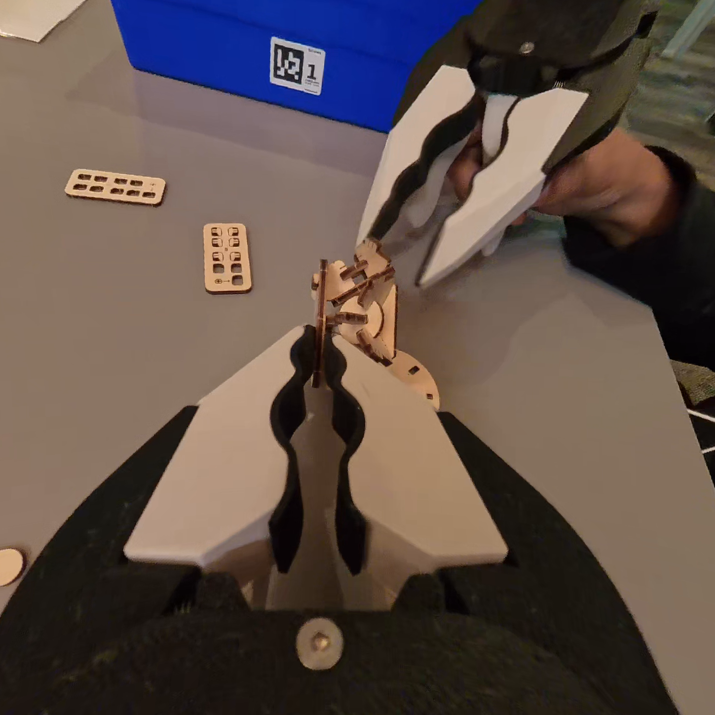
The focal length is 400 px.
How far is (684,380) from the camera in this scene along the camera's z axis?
0.475m

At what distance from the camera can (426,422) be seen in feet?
0.305

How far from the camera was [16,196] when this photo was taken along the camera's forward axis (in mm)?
218

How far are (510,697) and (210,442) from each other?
65 mm

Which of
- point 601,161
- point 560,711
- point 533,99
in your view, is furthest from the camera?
point 601,161

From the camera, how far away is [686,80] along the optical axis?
284.8cm

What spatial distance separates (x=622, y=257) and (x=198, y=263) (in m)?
0.267

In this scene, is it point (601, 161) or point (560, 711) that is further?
point (601, 161)

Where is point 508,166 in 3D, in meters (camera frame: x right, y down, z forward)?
(0.061, -0.079, 0.176)

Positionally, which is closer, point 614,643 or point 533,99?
point 614,643

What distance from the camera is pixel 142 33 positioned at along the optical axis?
0.293 metres

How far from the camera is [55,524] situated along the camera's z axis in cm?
13.7

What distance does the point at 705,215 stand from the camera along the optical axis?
0.260 m

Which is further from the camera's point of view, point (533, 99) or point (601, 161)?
point (601, 161)

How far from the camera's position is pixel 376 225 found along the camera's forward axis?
0.183 metres

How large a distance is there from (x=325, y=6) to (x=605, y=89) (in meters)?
0.196

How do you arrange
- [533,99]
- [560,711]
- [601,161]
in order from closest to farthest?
[560,711] < [533,99] < [601,161]

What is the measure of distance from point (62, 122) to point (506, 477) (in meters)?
0.347

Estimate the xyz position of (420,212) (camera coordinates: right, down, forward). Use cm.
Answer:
(3.3, -8.1, 23.2)

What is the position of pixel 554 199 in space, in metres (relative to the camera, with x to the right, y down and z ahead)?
(0.106, -0.086, 0.232)

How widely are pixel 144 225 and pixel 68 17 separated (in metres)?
0.273

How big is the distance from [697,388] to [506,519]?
1.662 ft

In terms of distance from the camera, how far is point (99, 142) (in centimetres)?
25.9
